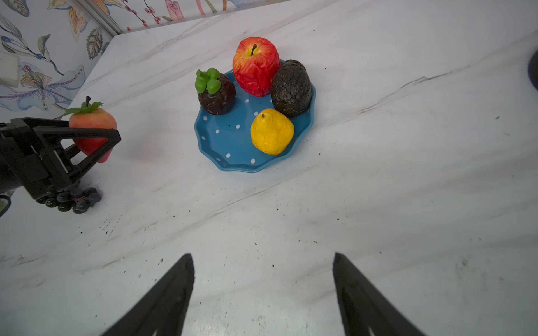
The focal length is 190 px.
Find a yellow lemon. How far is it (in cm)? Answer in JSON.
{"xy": [271, 128], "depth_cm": 22.8}
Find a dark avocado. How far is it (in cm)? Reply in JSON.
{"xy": [292, 92], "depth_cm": 23.6}
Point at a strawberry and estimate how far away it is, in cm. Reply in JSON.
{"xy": [90, 117], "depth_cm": 25.6}
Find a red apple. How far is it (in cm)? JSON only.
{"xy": [256, 60], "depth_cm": 25.9}
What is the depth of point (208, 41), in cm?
44.2
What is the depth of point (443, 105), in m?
0.23
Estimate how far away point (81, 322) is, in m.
0.27
